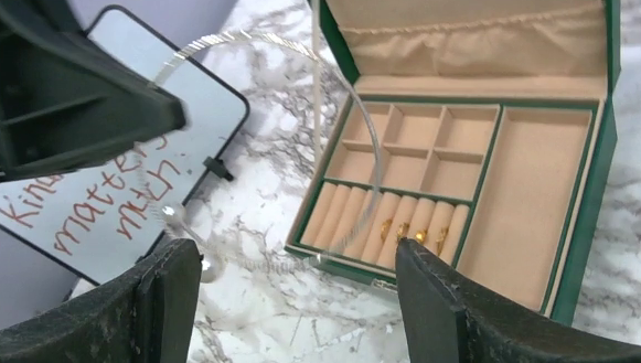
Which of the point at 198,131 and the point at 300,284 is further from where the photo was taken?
the point at 198,131

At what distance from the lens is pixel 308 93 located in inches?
23.69

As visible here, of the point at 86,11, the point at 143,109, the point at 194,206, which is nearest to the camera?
the point at 143,109

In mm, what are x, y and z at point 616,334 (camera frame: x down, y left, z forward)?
(104, -201, 323)

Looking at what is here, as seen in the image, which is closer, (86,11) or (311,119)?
(311,119)

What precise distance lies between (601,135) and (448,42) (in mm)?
134

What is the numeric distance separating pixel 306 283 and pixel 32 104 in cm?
31.5

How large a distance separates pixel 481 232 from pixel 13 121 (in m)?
0.30

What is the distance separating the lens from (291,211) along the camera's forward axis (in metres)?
0.53

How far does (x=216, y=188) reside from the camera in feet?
2.02

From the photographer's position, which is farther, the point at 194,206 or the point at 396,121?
the point at 194,206

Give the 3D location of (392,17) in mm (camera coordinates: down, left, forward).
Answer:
(-138, -60, 405)

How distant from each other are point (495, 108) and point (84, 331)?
362 millimetres

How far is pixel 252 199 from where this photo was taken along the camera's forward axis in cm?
57.1

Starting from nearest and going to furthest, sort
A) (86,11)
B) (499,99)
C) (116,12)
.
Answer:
(499,99) < (116,12) < (86,11)

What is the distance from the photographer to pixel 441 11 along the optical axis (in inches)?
14.82

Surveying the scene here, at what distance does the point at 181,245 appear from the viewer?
133mm

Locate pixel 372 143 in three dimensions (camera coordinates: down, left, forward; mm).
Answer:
(-33, -46, 430)

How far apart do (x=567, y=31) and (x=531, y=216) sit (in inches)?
5.19

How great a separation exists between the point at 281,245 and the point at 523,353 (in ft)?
1.51

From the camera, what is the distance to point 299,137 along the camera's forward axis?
0.57m

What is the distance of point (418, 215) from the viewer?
0.38 metres

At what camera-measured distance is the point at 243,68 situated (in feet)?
2.31
